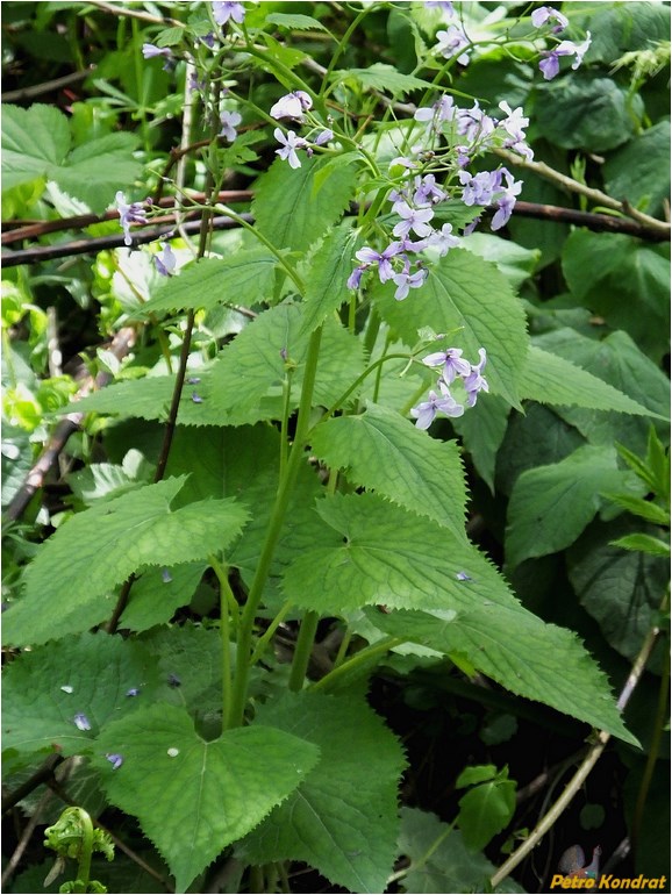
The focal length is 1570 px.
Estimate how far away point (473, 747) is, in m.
1.064
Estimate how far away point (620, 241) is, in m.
1.181
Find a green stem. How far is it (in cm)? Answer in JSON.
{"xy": [273, 532], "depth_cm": 77.0}
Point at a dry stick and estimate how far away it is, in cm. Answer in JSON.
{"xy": [581, 767], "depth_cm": 92.0}
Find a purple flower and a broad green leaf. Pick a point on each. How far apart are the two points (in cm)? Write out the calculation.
Purple flower: pixel (476, 379), depth ≈ 71.5 cm
Broad green leaf: pixel (517, 656), depth ≈ 78.1 cm
Gap across the image ≈ 13.7 cm
Depth gap = 78.1 − 71.5 = 6.6 cm
Distance = √(gap across the image² + depth gap²) = √(13.7² + 6.6²) = 15.2 cm
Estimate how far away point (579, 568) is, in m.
1.018
